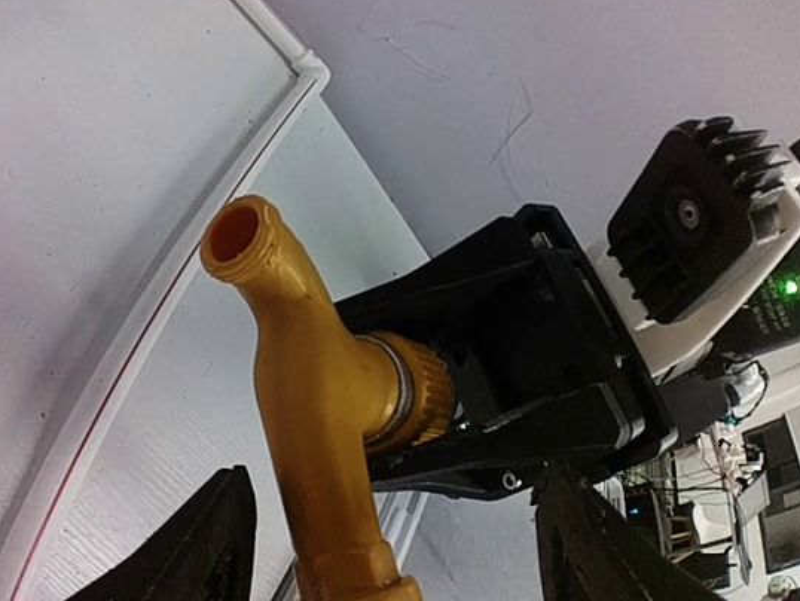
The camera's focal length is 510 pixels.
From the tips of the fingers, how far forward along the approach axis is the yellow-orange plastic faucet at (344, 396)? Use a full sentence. Along the gripper's pointing direction, the yellow-orange plastic faucet at (344, 396) lies ahead of the fingertips by 1.5 centimetres.
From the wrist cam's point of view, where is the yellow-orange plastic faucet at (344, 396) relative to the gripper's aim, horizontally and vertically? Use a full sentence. Before approaching the yellow-orange plastic faucet at (344, 396), the arm must first move 1.3 centimetres left and 1.3 centimetres up.
